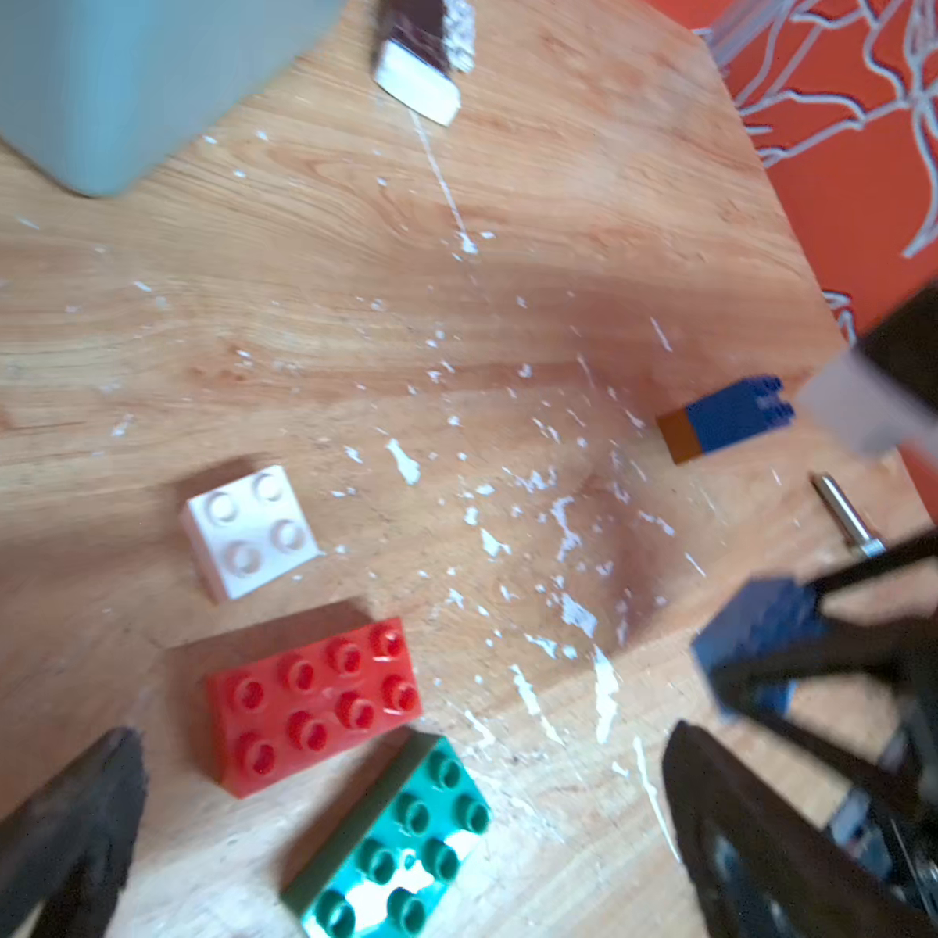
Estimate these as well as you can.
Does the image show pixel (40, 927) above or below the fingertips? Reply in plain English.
Pixel (40, 927) appears below the fingertips in the image.
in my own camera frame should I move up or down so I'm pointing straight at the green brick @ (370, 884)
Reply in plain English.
Down, toward the green brick.
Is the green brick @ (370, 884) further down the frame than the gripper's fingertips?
Yes.
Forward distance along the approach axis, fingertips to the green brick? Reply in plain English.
Around 0.022 meters forward.
